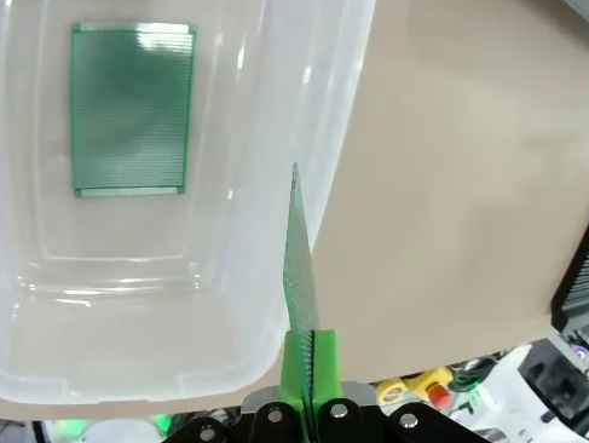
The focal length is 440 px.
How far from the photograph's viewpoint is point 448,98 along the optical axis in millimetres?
365

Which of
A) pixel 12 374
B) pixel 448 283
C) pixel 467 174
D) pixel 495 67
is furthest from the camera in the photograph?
pixel 448 283

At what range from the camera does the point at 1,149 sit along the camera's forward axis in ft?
0.81

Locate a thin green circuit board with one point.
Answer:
(299,268)

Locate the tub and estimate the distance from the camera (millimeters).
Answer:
(131,109), 273 millimeters

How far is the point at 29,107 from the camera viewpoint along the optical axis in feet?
0.80

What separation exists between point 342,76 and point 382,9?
0.13 meters

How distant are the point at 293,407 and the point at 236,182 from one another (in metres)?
0.23

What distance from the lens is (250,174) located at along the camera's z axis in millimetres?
315

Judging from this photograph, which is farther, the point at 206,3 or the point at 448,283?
the point at 448,283

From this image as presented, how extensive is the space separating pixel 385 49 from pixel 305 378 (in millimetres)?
279

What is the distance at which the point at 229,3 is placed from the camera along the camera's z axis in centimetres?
26.2

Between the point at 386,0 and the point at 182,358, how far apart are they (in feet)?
1.01

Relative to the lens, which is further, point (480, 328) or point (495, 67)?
point (480, 328)

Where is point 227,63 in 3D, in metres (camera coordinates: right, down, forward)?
(-0.044, -0.107, 0.283)

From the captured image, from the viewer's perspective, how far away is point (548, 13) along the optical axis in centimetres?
35.9

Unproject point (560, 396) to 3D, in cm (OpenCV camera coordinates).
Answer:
(223.2, 141.9, 297.5)

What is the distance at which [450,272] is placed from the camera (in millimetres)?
485

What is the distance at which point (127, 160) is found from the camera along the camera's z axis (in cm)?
28.9
